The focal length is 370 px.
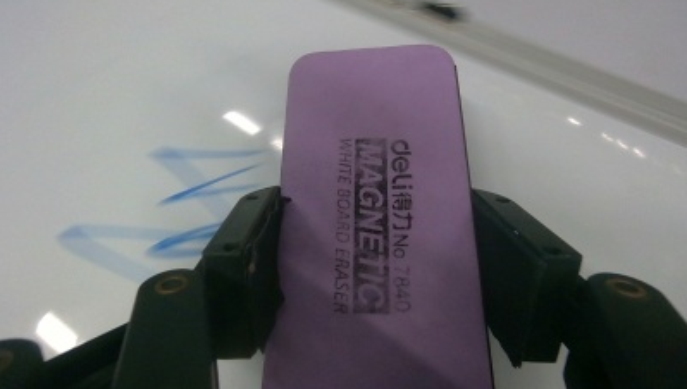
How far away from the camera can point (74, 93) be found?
0.147 m

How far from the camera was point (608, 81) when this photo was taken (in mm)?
147

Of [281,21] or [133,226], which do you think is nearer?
[133,226]

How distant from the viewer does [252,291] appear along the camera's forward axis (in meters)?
0.069

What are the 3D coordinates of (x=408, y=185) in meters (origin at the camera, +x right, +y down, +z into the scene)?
(0.015, -0.002, 0.086)

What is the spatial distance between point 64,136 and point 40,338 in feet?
0.240

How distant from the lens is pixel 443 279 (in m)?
0.079

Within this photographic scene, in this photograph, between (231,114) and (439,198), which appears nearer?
(439,198)

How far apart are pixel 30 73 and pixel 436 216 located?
6.83 inches

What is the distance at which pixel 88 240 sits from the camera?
0.124 metres

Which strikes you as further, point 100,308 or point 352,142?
point 100,308

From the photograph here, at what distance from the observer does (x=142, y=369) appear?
0.048m

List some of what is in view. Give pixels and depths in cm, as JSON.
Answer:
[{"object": "scribble", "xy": [185, 195], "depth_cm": 13.0}, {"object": "eraser", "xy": [379, 231], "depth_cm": 8.3}]

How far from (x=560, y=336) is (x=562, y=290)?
0.034ft

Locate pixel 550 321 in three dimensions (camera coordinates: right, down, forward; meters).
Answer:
(0.039, 0.024, 0.070)

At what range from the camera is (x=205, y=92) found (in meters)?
0.146

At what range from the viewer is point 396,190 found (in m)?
0.086

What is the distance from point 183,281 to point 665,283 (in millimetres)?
141
